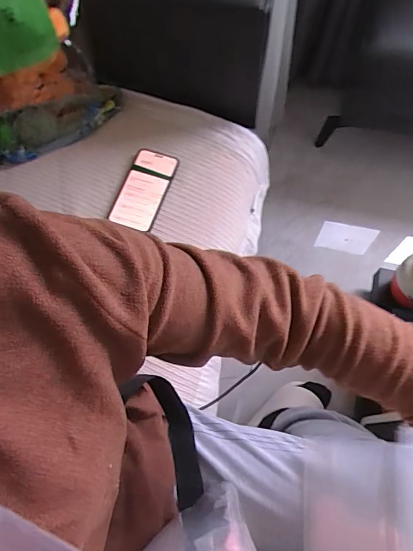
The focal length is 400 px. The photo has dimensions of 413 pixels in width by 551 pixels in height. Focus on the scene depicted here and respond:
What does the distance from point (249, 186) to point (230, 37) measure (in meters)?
0.268

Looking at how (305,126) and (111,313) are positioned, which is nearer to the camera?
(111,313)

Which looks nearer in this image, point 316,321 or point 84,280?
point 84,280

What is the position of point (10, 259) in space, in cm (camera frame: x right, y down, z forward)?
(-10.7, -0.8, 21.9)

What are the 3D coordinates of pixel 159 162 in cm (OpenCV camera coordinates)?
(-8.9, -21.3, 76.1)

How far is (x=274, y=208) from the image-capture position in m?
1.192

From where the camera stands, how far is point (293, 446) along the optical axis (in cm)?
51.2

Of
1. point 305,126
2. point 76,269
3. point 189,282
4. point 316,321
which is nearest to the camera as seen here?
point 76,269

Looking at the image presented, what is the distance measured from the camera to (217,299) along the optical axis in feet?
0.952

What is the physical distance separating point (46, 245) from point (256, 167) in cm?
63.9

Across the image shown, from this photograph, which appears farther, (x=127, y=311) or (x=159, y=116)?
(x=159, y=116)

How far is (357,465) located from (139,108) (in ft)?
2.411

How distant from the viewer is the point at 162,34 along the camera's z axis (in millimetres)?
816

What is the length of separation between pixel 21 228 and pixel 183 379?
488mm

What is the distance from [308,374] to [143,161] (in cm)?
61.3

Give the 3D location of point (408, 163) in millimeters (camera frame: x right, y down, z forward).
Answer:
(556, -310, 1120)

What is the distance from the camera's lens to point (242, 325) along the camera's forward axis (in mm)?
294

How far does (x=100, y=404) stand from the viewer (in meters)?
0.269

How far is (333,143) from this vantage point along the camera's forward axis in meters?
1.217

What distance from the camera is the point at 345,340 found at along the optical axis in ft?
1.051

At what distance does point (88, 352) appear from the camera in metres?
0.246

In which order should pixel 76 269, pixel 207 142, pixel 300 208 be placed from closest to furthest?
pixel 76 269 → pixel 207 142 → pixel 300 208

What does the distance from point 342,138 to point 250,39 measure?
1.855 feet
